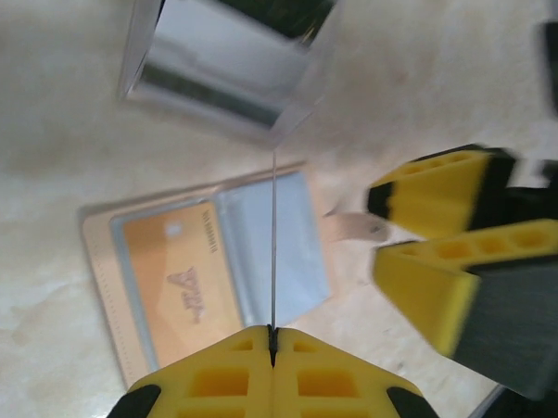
- distance from camera to the spot at pixel 188,44: 185 millimeters
- viewer distance to the spot at pixel 350,89: 302 millimeters
- the spot at pixel 99,95 vs the spot at pixel 256,291 farther: the spot at pixel 256,291
- the spot at pixel 138,85 camera depth: 194 millimeters
- the spot at pixel 158,359 depth from viewpoint: 202 millimeters
- the spot at pixel 51,294 camera range: 177 millimeters
